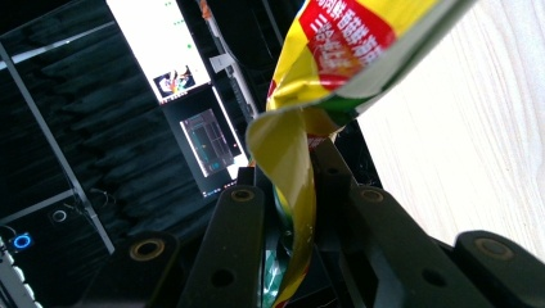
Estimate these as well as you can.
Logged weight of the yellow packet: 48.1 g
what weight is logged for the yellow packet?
The yellow packet's logged weight is 48.1 g.
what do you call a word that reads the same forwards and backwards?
A palindrome
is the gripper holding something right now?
Yes, it's holding a shiny yellow packet between its fingers.
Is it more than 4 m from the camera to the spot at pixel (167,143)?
no
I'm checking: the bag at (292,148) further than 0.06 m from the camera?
yes
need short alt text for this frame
Black gripper holding a yellow packet near a pale wood-grain surface
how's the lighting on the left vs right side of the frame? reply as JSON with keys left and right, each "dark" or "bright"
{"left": "dark", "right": "bright"}
